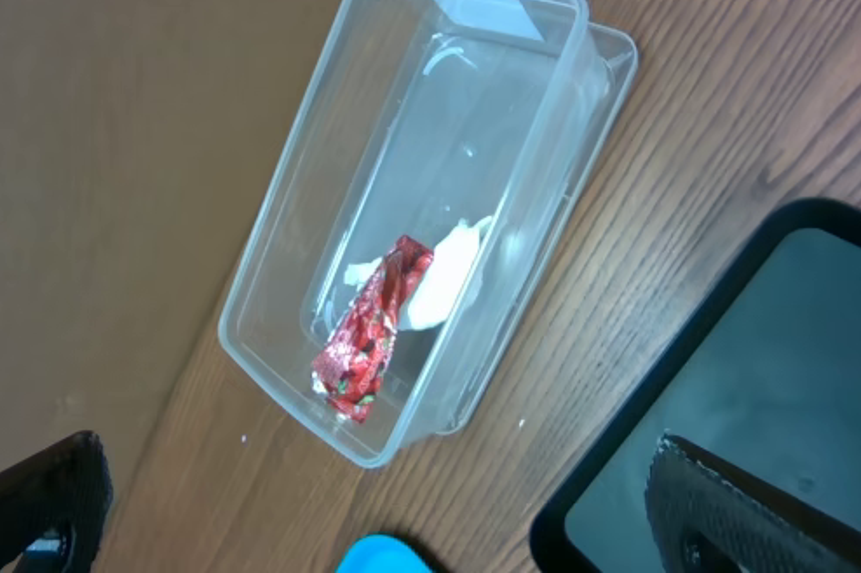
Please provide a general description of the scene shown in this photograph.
A clear plastic container rests on a brown wood-grain surface, holding a shiny red wrapper and a crumpled white item. Part of a dark-rimmed tray or similar object is visible at the right, and a bright blue object appears at the bottom edge. Two black gripper fingers enter the view from the lower corners.
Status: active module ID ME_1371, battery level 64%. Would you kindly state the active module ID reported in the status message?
ME_1371
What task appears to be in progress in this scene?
The gripper appears to be sorting or collecting small pieces of rubbish using the clear container.
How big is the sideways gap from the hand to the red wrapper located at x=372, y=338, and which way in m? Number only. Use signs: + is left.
+0.004
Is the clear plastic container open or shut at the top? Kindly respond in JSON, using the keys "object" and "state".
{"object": "clear plastic container", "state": "open"}
